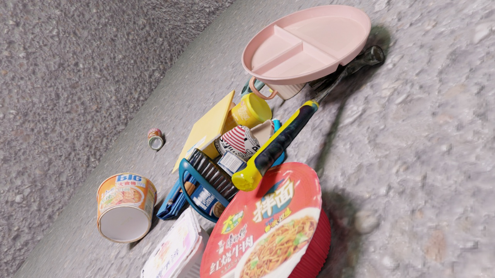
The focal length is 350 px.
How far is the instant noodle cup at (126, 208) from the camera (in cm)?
87.3
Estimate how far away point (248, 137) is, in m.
0.635
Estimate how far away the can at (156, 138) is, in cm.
140.5
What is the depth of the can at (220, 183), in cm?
60.6
